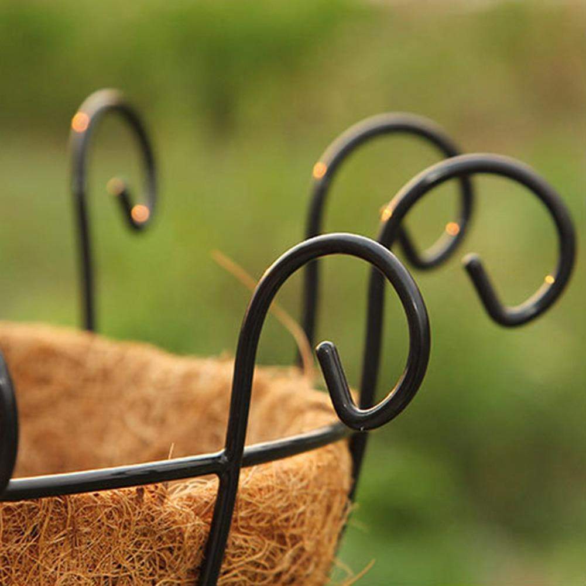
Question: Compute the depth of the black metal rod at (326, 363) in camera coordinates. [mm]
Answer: 426 mm.

